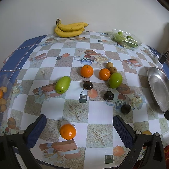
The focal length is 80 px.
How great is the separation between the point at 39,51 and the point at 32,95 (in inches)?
10.21

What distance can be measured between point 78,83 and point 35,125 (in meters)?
0.19

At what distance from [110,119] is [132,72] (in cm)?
20.8

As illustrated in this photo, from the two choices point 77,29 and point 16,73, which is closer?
point 16,73

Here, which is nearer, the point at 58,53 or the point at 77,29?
the point at 58,53

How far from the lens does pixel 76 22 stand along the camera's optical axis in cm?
42.0

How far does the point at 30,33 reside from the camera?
455 millimetres

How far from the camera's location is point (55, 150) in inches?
5.23

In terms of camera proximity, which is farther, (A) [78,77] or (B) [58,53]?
(B) [58,53]

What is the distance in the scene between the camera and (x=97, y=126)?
178mm

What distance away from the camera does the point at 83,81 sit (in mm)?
251

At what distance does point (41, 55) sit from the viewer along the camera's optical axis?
328mm

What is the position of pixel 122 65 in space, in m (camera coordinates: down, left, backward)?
(-0.079, -0.156, -0.296)

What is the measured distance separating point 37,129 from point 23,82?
26.4cm

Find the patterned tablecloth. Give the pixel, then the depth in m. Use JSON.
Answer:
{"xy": [98, 117], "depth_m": 0.191}

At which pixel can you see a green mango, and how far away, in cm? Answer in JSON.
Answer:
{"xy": [115, 80], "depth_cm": 21.8}

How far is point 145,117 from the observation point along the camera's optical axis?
18.4cm

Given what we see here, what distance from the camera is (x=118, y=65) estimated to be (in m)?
0.30

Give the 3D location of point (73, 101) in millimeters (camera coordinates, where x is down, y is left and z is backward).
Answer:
(47, 29, -213)
